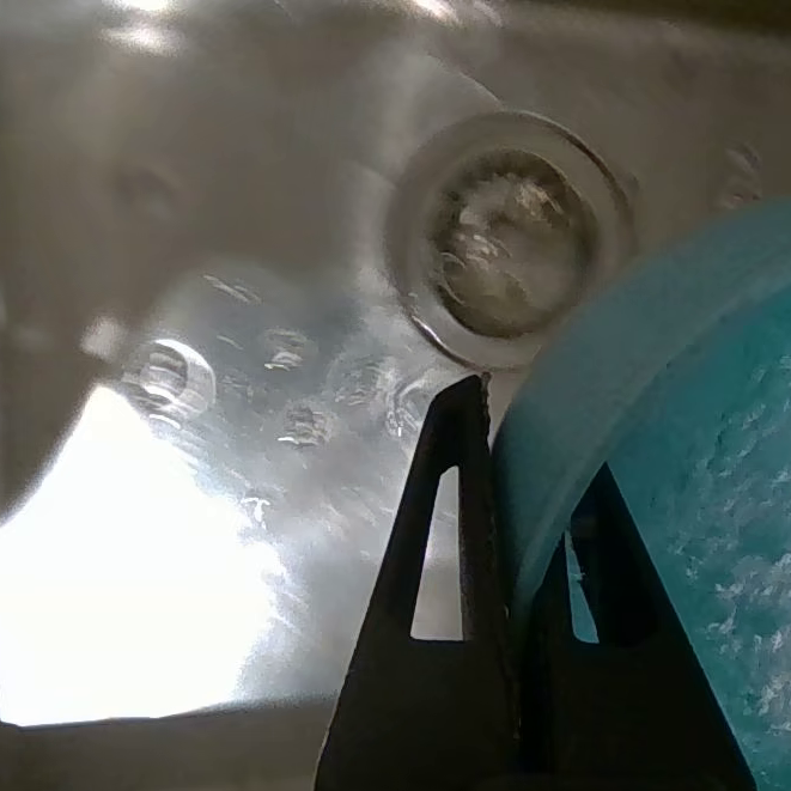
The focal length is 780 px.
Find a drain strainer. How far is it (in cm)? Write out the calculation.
Position in the image: (510, 223)
Endpoints: (415, 321), (579, 143)
Span in pixels = sqrt((579 - 415)^2 + (321 - 143)^2) = 242 px
True span ≈ 11.3 cm
Distance = focal length * true span / span in pixels = 780 * 11.3 / 242 = 36.4 cm
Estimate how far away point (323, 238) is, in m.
0.335
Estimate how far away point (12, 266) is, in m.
0.303
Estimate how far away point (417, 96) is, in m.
0.334
